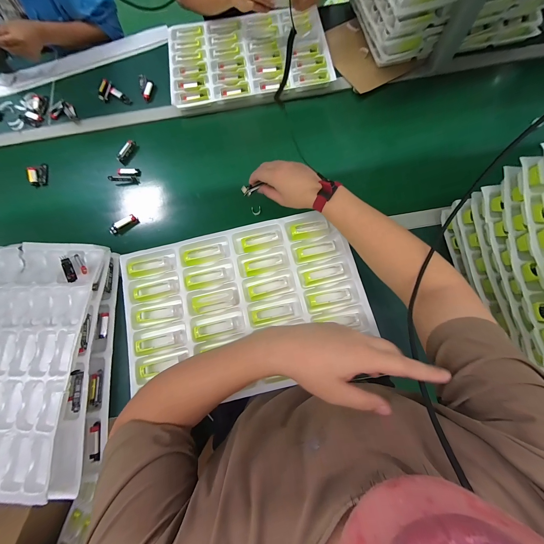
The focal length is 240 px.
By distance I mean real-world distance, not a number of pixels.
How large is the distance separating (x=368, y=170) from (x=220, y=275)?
0.98m

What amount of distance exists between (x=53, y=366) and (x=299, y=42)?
3.398 ft

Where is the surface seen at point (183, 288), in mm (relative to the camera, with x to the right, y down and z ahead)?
(-175, 33, 476)

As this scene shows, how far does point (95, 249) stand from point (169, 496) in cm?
50.6

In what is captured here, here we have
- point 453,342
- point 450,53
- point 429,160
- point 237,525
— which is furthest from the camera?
point 429,160

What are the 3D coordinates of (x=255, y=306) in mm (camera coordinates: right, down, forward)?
(-32, 67, 468)

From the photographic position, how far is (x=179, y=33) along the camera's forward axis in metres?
0.74

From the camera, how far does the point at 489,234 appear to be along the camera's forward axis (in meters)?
0.43

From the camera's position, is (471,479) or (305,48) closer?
(471,479)

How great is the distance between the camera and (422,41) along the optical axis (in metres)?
0.67

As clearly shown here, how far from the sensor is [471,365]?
0.835 feet

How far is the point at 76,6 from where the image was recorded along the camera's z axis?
0.74m

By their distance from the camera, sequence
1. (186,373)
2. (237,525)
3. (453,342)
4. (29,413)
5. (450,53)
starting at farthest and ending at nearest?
1. (450,53)
2. (29,413)
3. (186,373)
4. (453,342)
5. (237,525)

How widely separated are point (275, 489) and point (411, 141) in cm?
128.1

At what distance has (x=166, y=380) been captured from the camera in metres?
0.32

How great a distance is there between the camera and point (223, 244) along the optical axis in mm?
503

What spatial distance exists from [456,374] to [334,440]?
0.499 feet

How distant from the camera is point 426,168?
1.09 metres

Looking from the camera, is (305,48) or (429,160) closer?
(305,48)

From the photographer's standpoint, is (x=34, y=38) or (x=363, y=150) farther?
(x=363, y=150)

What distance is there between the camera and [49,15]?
0.73 m

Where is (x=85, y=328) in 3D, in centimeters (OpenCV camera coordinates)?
(-37.2, 11.2, 48.0)

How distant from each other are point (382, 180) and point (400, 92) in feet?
1.12
